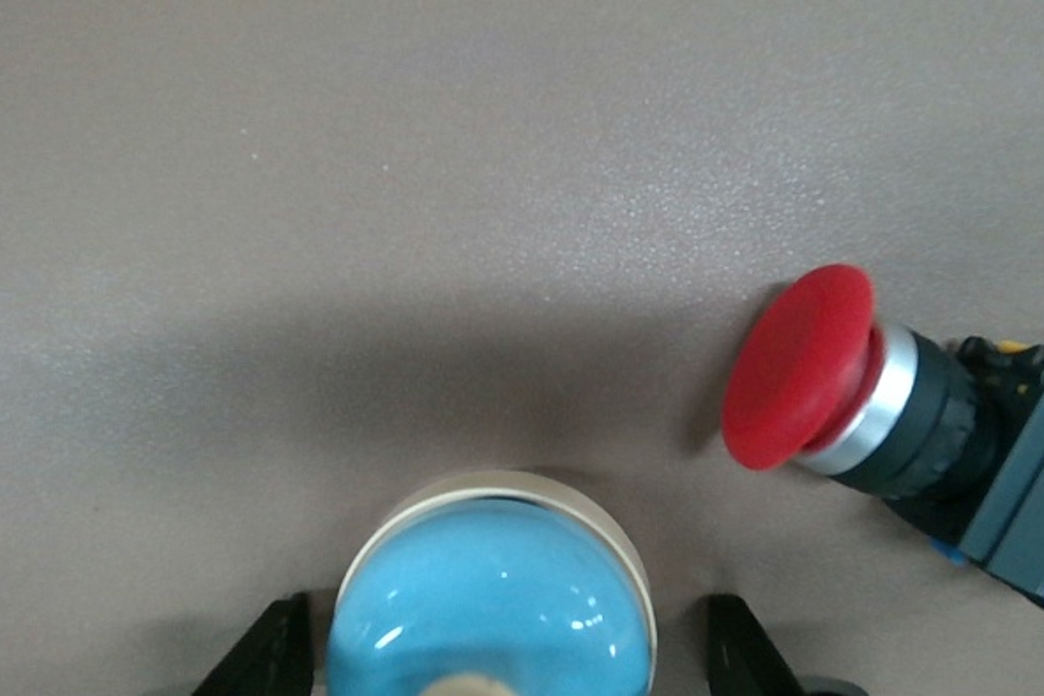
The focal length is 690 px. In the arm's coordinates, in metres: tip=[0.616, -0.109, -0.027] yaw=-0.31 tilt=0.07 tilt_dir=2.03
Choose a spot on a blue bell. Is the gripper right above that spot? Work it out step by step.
Blue bell: pixel (495, 633)
Spot straight below the gripper: (510, 610)
Offset right in the picture: about 0.004 m
Offset up in the picture: about 0.021 m, after correcting for the viewing angle (in raw pixels, the point is below the landing spot)
Picture right, in the arm's axes = (cos(yaw), sin(yaw)) = (cos(-0.31), sin(-0.31)) = (0.952, -0.305)
Picture up, in the arm's axes = (-sin(yaw), cos(yaw)) = (0.305, 0.952)
Move = offset right * picture right + offset up * picture up = 0.004 * (0.952, -0.305) + 0.021 * (0.305, 0.952) = (0.010, 0.019) m
Target = tip + move = (0.616, -0.109) + (0.010, 0.019) = (0.626, -0.090) m
Length of the move = sqrt(0.010^2 + 0.019^2) = 0.021 m
Lined up (within 0.02 m)? 0.021 >= 0.02, so no
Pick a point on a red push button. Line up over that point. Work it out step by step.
Red push button: pixel (905, 431)
Spot straight below the gripper: (510, 610)
Offset right in the picture: about 0.068 m
Offset up in the picture: about 0.052 m
Picture right, in the arm's axes = (cos(yaw), sin(yaw)) = (cos(-0.31), sin(-0.31)) = (0.952, -0.305)
Picture up, in the arm's axes = (-sin(yaw), cos(yaw)) = (0.305, 0.952)
Move = offset right * picture right + offset up * picture up = 0.068 * (0.952, -0.305) + 0.052 * (0.305, 0.952) = (0.081, 0.029) m
Target = tip + move = (0.616, -0.109) + (0.081, 0.029) = (0.697, -0.080) m
Length of the move = sqrt(0.081^2 + 0.029^2) = 0.086 m
Lined up already (within 0.02 m)? 0.086 >= 0.02, so no
